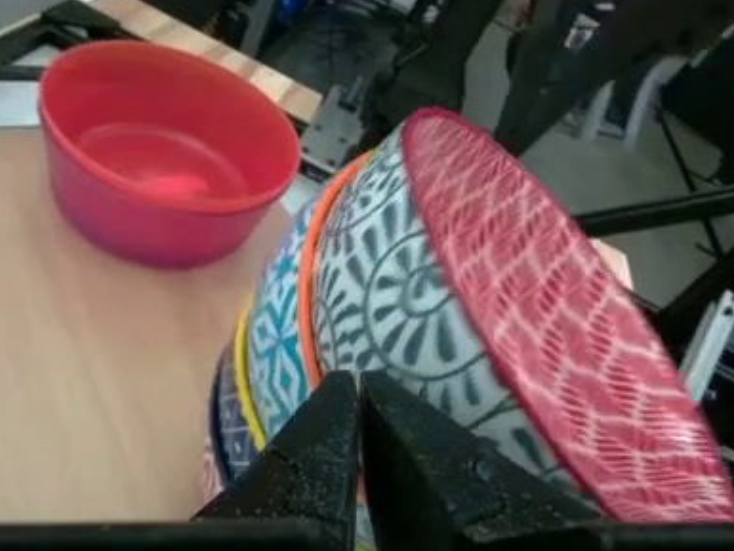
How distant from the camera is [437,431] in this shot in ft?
0.27

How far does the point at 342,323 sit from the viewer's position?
120 mm

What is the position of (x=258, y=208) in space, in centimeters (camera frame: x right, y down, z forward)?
(-4.7, -2.8, 26.1)

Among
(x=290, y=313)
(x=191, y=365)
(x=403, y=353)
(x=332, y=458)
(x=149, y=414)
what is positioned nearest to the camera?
(x=332, y=458)

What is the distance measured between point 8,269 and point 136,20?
22.09 inches

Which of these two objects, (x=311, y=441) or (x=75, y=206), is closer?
(x=311, y=441)

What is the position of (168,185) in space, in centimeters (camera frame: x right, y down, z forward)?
(-9.7, -4.4, 29.5)

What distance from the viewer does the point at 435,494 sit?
2.54 inches

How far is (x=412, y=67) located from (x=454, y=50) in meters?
0.04

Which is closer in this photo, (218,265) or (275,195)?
(275,195)

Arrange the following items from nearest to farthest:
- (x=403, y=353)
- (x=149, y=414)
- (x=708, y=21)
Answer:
(x=403, y=353) < (x=708, y=21) < (x=149, y=414)

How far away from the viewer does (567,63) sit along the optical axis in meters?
0.20

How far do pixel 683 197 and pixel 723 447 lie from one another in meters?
0.33

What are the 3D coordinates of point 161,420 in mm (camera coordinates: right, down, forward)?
(-77, 54, 222)

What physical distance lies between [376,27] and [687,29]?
219.3 centimetres

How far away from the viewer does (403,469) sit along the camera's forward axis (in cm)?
7.6

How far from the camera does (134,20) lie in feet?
2.28

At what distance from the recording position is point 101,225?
0.25 meters

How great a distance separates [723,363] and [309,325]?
0.75 meters

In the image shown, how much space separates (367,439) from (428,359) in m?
0.02

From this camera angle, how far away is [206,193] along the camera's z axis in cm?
30.5

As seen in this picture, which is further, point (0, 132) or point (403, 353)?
point (0, 132)

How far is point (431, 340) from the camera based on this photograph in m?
0.11
